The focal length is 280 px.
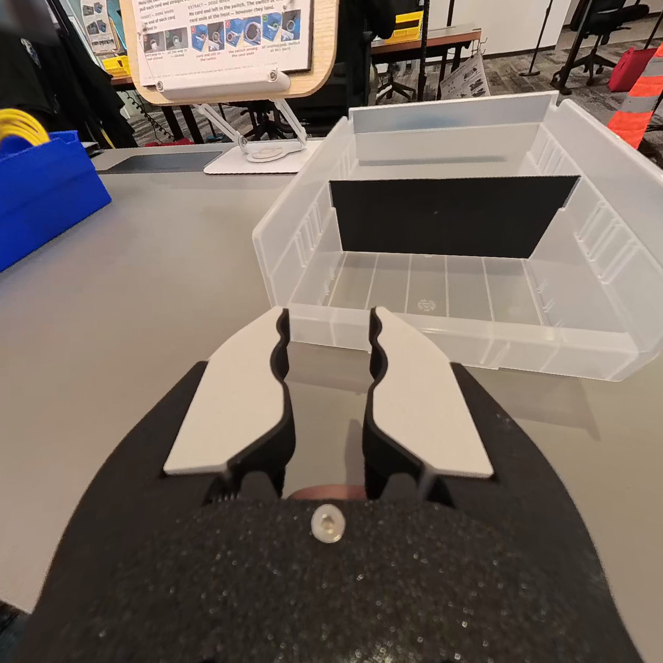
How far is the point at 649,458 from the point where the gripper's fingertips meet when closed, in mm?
191

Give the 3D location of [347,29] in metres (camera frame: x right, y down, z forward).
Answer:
(0.077, -1.415, 1.305)

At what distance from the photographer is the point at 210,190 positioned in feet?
1.58

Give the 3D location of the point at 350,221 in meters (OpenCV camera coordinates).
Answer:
(0.019, -0.111, 0.282)

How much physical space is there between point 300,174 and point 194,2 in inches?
16.48

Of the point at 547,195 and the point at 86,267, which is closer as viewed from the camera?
the point at 547,195

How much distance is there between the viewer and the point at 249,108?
100.76 inches

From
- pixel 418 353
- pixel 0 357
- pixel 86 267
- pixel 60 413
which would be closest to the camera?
pixel 418 353

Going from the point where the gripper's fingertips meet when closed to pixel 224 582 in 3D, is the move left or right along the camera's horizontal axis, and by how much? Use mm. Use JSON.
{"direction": "left", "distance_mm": 16}

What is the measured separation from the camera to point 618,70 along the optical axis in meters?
2.73

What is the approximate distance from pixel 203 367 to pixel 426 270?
0.24 m

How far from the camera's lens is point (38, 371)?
0.24m

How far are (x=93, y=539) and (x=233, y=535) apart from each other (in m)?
0.03

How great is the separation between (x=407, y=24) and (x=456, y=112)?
2.01 metres

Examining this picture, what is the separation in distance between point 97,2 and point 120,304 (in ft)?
12.80

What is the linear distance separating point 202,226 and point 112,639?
43.3 cm

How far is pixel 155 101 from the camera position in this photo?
0.45 m

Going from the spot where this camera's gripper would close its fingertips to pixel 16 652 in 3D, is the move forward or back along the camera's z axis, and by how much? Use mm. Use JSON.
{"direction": "back", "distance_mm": 104}

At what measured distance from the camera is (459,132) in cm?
31.8

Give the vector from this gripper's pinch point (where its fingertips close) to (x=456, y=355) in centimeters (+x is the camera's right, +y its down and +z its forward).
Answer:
(7.8, 2.6, 3.0)

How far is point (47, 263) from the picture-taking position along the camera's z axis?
1.224ft

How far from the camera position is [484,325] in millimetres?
158

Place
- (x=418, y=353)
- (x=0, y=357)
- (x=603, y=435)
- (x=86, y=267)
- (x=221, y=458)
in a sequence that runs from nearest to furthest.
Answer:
(x=221, y=458), (x=418, y=353), (x=603, y=435), (x=0, y=357), (x=86, y=267)

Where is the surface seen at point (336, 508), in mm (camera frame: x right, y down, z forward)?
(1, 33, 51)

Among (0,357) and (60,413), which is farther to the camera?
(0,357)

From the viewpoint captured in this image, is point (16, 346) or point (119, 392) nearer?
point (119, 392)

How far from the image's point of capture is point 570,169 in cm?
22.6
